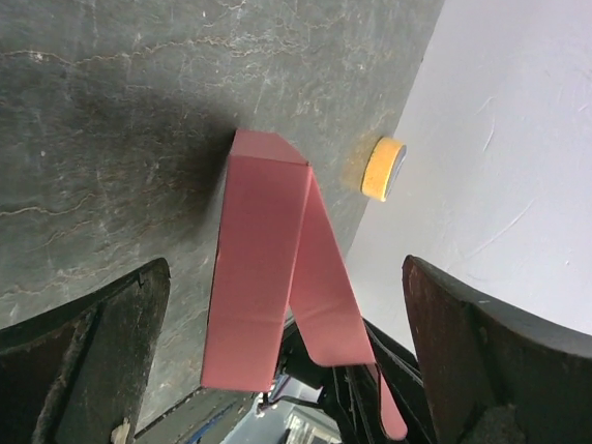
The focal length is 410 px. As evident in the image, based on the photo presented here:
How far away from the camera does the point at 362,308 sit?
84.7cm

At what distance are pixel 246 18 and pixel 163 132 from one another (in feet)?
0.253

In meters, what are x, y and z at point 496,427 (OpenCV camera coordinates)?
(0.041, 0.042, 0.083)

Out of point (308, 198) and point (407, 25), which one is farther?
point (407, 25)

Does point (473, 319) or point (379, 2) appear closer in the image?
point (473, 319)

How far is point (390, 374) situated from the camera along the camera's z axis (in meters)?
0.192

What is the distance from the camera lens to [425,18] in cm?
62.8

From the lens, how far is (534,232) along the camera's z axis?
73.2cm

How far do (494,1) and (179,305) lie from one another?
2.590 feet

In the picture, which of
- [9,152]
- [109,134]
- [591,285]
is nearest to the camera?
[9,152]

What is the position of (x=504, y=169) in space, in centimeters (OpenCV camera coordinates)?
(38.0, -9.6, 74.0)

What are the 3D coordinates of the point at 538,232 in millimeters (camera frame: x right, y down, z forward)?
(435, 18, 729)

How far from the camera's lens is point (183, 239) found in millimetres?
231

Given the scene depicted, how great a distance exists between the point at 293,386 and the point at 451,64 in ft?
2.105

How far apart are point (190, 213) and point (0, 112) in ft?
0.390

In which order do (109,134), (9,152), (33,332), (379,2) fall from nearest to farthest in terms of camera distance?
(33,332) → (9,152) → (109,134) → (379,2)

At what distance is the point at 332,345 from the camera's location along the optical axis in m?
0.146

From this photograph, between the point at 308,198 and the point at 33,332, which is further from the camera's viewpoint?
the point at 308,198

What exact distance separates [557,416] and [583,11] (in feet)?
2.845

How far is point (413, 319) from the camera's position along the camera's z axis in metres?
0.140

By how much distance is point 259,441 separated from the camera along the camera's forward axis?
2.173ft

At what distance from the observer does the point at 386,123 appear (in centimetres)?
65.8

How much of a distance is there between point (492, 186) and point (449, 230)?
0.110 metres
